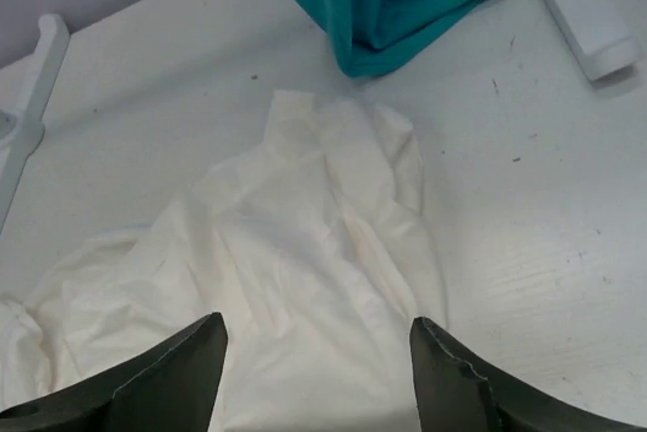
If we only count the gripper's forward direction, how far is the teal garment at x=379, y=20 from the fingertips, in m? The teal garment at x=379, y=20 is 0.342 m ahead.
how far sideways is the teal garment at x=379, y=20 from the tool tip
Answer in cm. For the teal garment at x=379, y=20: 3.9 cm to the right.
